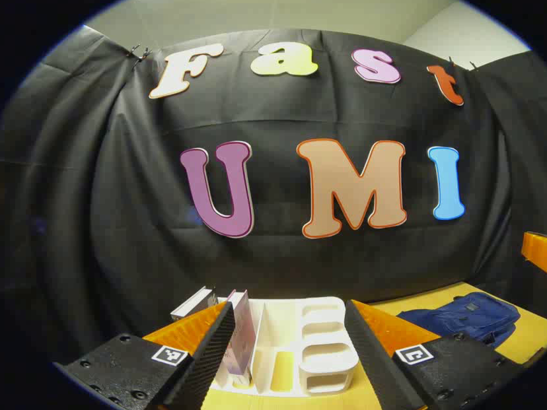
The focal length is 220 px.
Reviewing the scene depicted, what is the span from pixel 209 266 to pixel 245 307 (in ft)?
1.081

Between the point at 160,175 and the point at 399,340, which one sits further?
the point at 160,175

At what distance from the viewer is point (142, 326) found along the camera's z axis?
54.7 cm

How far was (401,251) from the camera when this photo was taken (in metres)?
0.583

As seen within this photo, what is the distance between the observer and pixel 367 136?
0.555 metres

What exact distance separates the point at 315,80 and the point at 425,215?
618 mm

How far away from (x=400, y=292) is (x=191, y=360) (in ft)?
2.576

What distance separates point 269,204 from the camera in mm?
598

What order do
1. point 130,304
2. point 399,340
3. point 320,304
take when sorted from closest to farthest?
point 399,340, point 320,304, point 130,304

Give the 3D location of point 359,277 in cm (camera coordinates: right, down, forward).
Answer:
(27.7, 26.7, 60.7)

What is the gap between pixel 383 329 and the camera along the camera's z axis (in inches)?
3.37

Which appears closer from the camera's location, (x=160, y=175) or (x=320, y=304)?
(x=320, y=304)

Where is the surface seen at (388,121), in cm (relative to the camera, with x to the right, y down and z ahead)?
(35.4, -30.7, 54.8)

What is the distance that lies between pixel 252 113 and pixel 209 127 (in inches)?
5.84

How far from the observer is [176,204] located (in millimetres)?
657

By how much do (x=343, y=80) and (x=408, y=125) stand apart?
0.893ft

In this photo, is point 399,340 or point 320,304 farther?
point 320,304

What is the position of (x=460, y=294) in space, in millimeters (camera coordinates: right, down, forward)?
(728, 396, 507)

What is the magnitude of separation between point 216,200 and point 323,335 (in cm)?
50.0

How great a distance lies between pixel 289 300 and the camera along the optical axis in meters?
0.447

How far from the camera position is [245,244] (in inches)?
25.12

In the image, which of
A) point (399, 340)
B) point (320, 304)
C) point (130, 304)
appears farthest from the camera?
point (130, 304)

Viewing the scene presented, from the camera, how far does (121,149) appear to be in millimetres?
593
